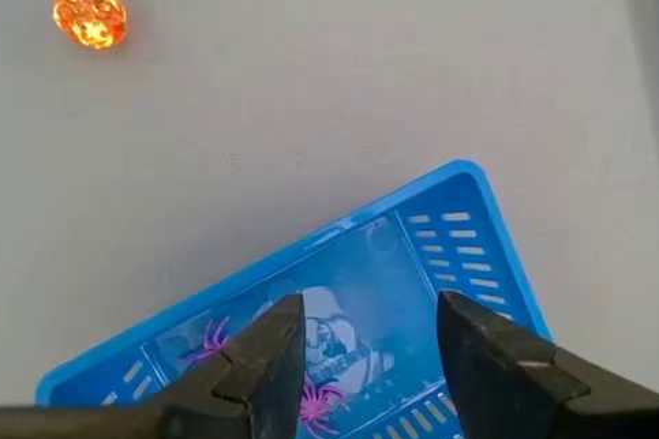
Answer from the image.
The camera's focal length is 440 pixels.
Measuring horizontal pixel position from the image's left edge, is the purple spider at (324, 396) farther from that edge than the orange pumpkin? yes
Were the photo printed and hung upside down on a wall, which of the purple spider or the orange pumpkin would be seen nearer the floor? the orange pumpkin
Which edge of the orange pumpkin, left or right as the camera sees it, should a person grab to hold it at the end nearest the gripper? right
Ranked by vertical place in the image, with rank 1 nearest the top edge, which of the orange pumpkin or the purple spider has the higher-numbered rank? the purple spider
